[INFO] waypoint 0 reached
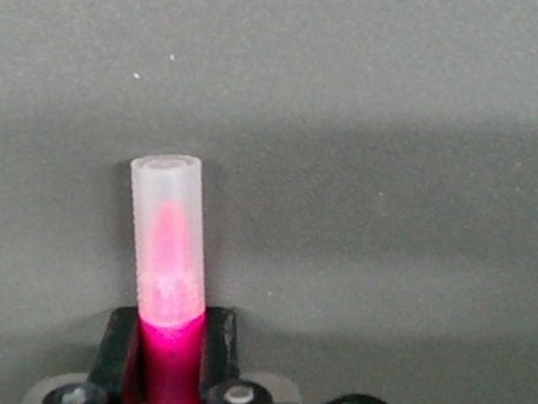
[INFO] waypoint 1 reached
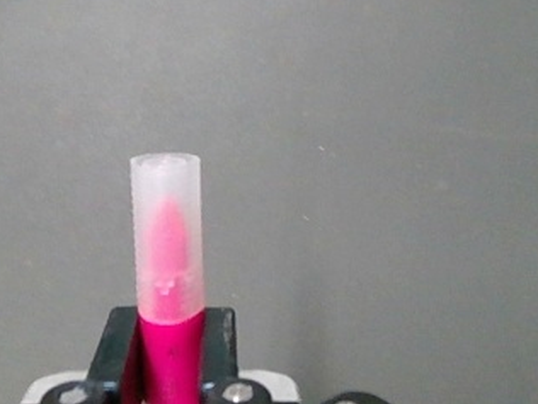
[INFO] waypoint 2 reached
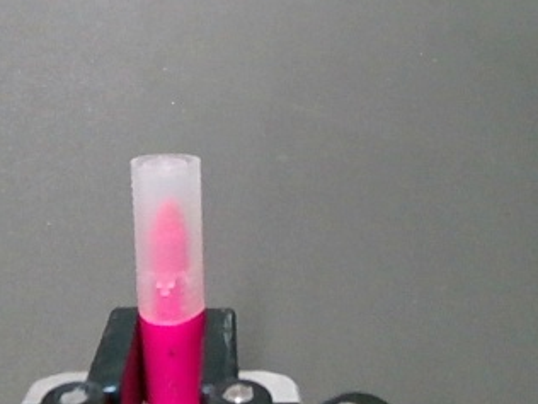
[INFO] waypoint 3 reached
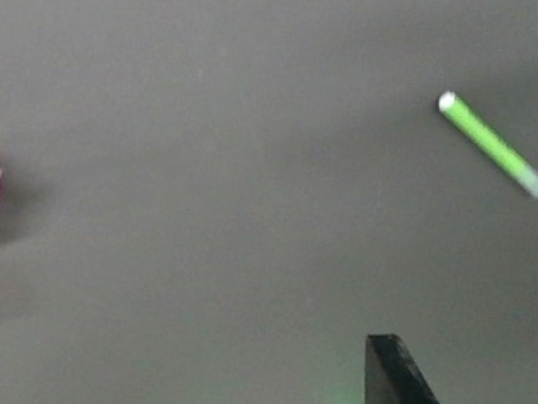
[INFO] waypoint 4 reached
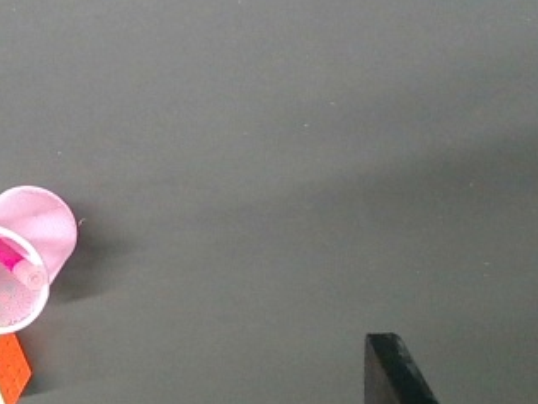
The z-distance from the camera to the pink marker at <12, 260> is 51.1 cm.
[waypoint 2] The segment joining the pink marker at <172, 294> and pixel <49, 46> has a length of 29.2 cm.
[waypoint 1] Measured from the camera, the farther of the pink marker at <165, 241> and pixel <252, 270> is pixel <252, 270>.
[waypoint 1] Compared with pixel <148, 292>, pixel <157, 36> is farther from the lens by 29.8 cm.
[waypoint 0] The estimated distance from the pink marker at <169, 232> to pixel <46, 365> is 5.0 cm.
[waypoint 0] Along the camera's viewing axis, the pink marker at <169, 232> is 14.0 cm out.
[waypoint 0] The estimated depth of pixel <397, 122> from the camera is 15.3 cm.
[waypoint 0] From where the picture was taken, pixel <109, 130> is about 14.6 cm away.
